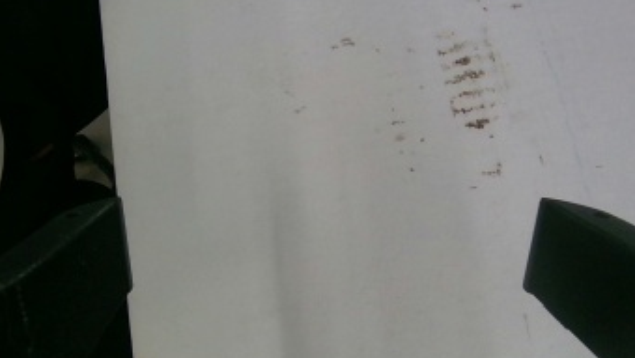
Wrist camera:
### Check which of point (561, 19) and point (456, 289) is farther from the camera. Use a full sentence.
In terms of distance to the camera, between point (561, 19) and point (456, 289) the larger belongs to point (561, 19).

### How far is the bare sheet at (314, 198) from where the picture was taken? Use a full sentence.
The camera sees the bare sheet at (314, 198) at a depth of 25.6 cm.

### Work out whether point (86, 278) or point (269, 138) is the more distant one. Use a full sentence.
Comparing point (86, 278) with point (269, 138), the object at greater depth is point (269, 138).

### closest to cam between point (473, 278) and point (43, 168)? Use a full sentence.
Weighing point (473, 278) against point (43, 168) for camera distance, the nearer is point (473, 278).

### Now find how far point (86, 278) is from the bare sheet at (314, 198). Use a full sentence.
Point (86, 278) lies at a distance from the bare sheet at (314, 198) of about 18.8 cm.

